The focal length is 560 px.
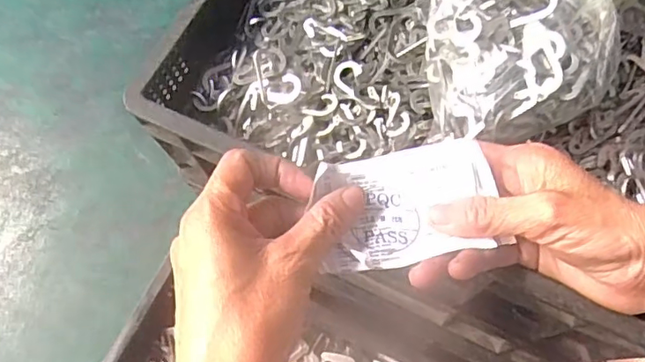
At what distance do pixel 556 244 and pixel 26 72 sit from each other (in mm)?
906

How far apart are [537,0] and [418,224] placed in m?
0.145

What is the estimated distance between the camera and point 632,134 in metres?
0.342

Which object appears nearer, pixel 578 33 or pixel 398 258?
pixel 398 258

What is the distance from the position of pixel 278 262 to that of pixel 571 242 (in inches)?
5.13

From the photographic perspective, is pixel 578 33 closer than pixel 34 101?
Yes

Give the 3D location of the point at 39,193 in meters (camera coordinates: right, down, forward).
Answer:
(-0.413, 0.018, 0.815)

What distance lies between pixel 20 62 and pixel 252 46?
2.331ft

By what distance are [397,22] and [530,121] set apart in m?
0.120

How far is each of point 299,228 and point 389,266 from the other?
0.047 metres

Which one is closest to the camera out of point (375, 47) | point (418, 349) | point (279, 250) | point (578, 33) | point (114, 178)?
point (279, 250)

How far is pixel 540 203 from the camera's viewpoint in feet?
0.818

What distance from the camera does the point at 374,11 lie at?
1.254 feet

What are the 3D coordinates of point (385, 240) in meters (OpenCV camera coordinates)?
(0.031, 0.029, 0.271)

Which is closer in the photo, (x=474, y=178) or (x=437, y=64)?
(x=474, y=178)

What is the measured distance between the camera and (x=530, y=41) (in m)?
0.307

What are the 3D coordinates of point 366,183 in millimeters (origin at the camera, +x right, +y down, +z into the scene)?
(22, 1, 286)

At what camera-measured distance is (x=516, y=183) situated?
279mm

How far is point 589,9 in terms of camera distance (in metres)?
0.305

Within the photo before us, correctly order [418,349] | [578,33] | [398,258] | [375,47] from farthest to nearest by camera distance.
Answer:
[418,349], [375,47], [578,33], [398,258]

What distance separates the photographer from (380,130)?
13.64 inches

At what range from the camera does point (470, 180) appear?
28.4cm

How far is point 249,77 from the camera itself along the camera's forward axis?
37.3cm
